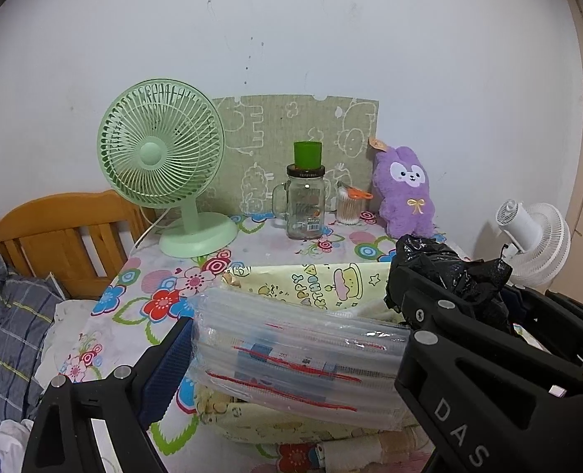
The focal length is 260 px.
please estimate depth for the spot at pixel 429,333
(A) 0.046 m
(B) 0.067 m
B
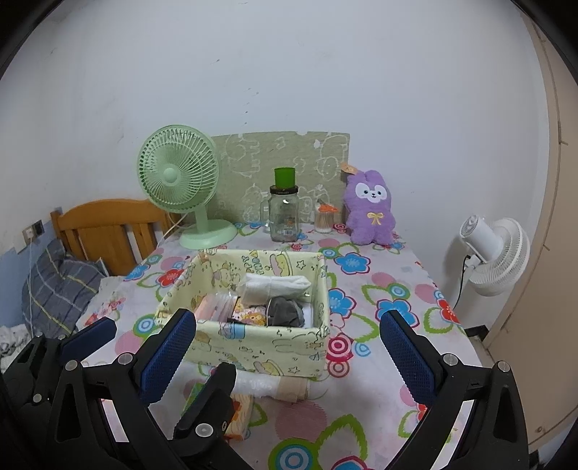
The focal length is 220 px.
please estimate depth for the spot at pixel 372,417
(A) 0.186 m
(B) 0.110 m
A
